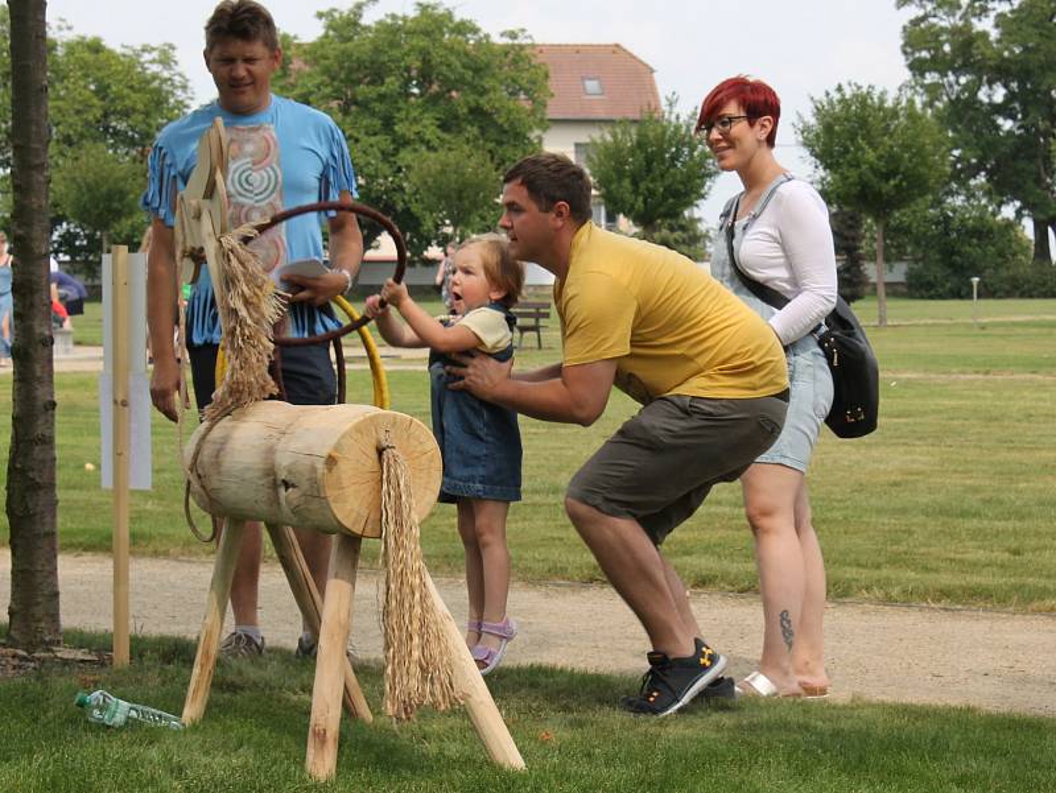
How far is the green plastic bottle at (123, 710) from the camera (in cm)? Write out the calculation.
Edge pixels: (77, 695), (180, 729)
Real span ≈ 29.7 cm
Span in the image = sqrt((180 - 77)^2 + (729 - 695)^2) = 108 px
Focal length ≈ 1790 px
Distance = focal length * real span / span in the image = 1790 * 29.7 / 108 = 492.2 cm
